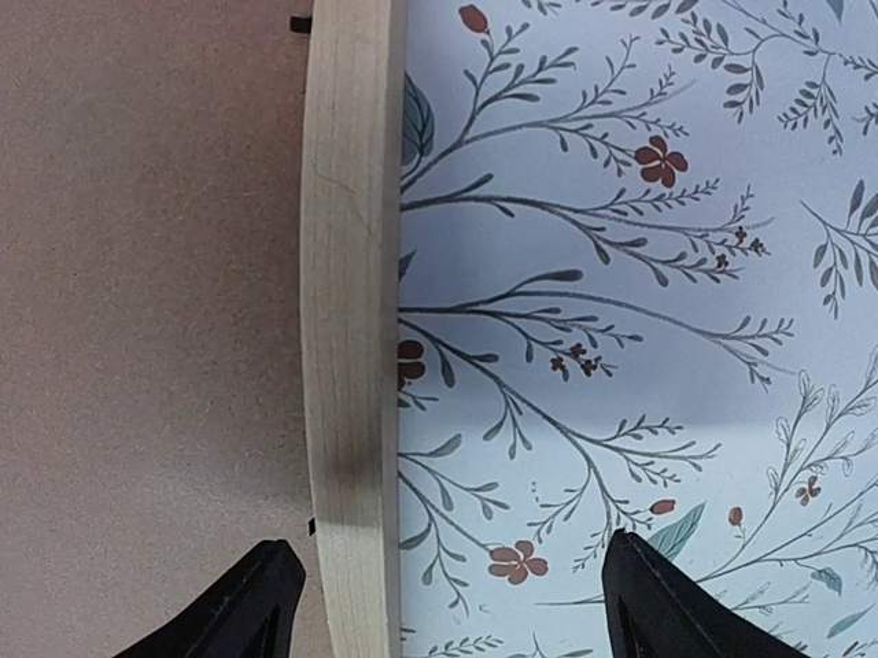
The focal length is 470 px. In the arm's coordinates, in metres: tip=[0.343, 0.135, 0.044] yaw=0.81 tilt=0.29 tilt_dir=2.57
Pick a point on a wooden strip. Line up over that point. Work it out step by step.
Wooden strip: pixel (349, 247)
Going straight down, the gripper lands at: (453, 486)
Gap right in the picture ~ -0.020 m
Gap up in the picture ~ 0.068 m
Picture right, in the arm's axes = (cos(yaw), sin(yaw)) = (cos(0.81), sin(0.81)) = (0.689, 0.724)
Picture up, in the arm's axes = (-sin(yaw), cos(yaw)) = (-0.724, 0.689)
Move = gap right * picture right + gap up * picture up = -0.020 * (0.689, 0.724) + 0.068 * (-0.724, 0.689) = (-0.063, 0.032) m
Target = tip + move = (0.343, 0.135) + (-0.063, 0.032) = (0.280, 0.167) m
Distance to move = sqrt((-0.063)**2 + 0.032**2) = 0.071 m
Lined up to begin with (within 0.02 m)? 0.071 >= 0.02, so no
